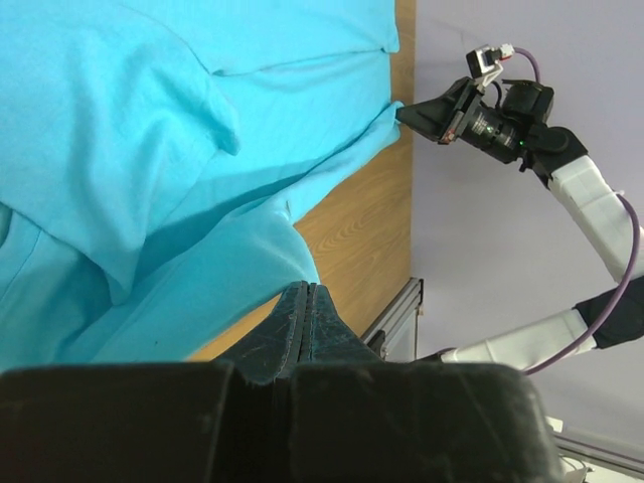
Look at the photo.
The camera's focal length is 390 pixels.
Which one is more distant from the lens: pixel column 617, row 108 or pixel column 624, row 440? Pixel column 624, row 440
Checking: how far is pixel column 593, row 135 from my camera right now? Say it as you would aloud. Twenty-six inches
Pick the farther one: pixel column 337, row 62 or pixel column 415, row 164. Pixel column 415, row 164
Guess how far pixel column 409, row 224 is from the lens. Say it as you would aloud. Thirty-one inches
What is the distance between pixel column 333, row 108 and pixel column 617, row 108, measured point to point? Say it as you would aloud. Nineteen inches
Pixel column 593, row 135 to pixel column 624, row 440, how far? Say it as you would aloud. Twenty-three inches
